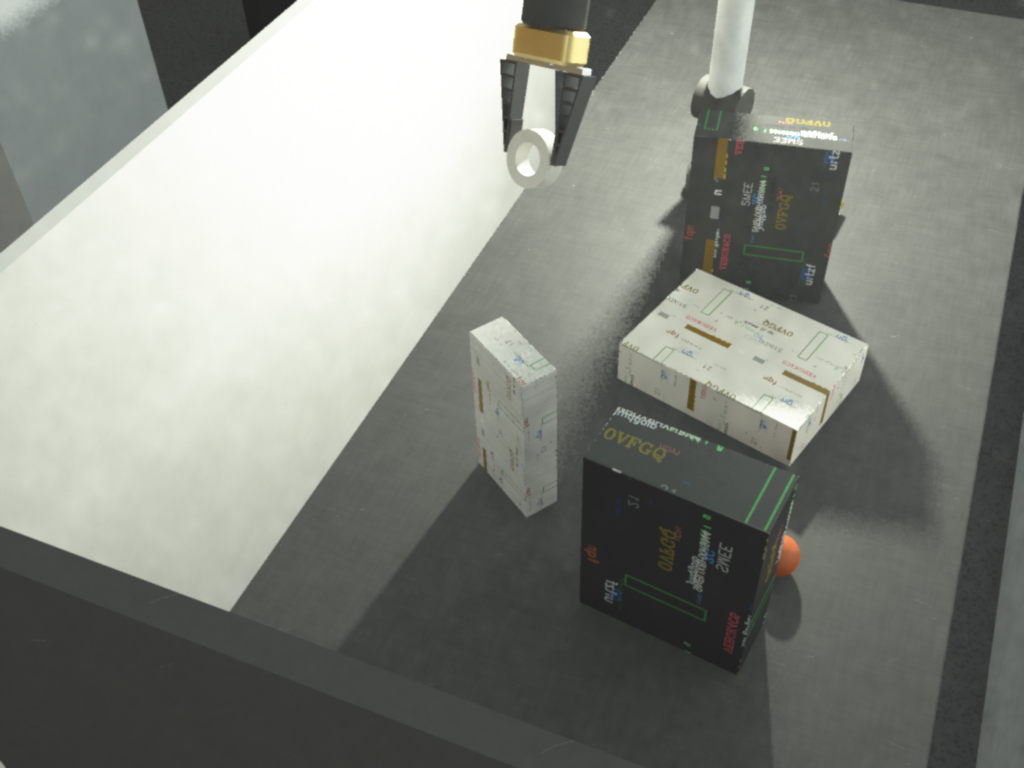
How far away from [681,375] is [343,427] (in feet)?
2.372

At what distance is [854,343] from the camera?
118.6cm

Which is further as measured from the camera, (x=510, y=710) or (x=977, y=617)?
(x=977, y=617)

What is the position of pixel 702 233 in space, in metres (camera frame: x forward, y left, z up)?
(1.285, -0.221, 0.175)

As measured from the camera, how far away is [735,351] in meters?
1.183

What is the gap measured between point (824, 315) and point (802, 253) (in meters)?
0.083

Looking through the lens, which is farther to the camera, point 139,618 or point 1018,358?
point 1018,358

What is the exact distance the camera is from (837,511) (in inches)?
43.17

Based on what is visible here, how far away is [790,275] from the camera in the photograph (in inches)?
51.01

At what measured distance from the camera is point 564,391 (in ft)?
4.019

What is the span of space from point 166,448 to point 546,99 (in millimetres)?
1222

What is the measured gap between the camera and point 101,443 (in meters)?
1.180

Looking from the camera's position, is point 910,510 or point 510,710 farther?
point 910,510

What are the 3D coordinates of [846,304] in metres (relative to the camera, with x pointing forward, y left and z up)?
(1.314, -0.397, 0.094)

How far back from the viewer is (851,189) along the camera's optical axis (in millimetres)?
1477

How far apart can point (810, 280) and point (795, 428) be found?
262 mm

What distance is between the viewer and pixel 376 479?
3.749 ft
